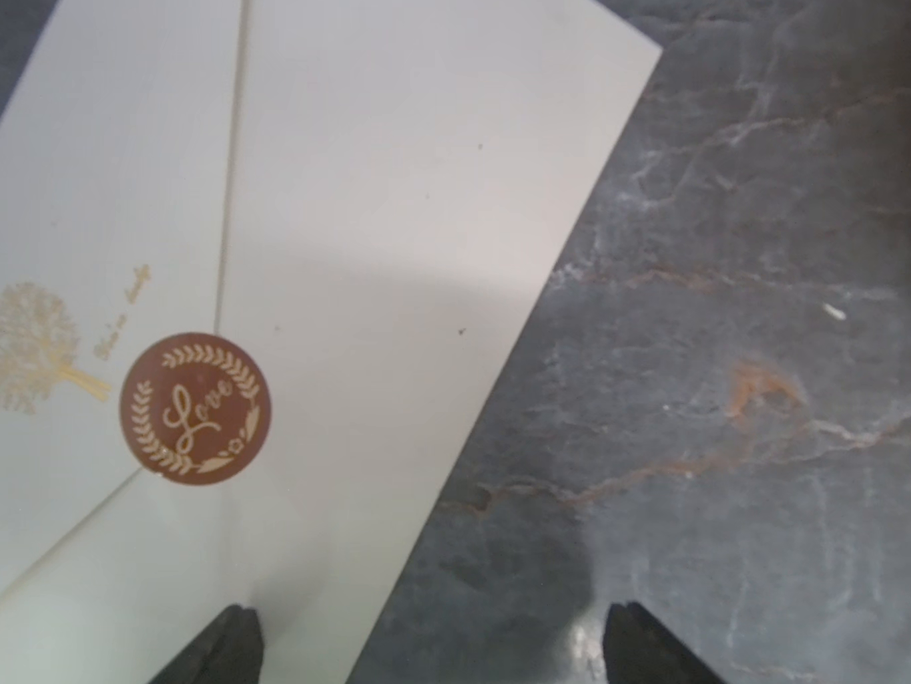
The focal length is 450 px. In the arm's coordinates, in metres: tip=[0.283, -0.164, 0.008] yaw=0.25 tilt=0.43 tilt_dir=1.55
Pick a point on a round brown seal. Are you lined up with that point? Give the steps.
Round brown seal: pixel (196, 410)
Going straight down, the gripper lands at: (428, 611)
Gap right in the picture ≈ -0.048 m
Gap up in the picture ≈ 0.042 m
Picture right, in the arm's axes = (cos(yaw), sin(yaw)) = (cos(0.25), sin(0.25)) = (0.969, 0.247)
Picture up, in the arm's axes = (-sin(yaw), cos(yaw)) = (-0.247, 0.969)
Move = gap right × picture right + gap up × picture up = -0.048 × (0.969, 0.247) + 0.042 × (-0.247, 0.969) = (-0.057, 0.029) m
Target = tip + move = (0.283, -0.164) + (-0.057, 0.029) = (0.226, -0.135) m
Distance to move = √((-0.057)² + 0.029²) = 0.064 m
Lined up (within 0.02 m)? 0.064 ≥ 0.02, so no
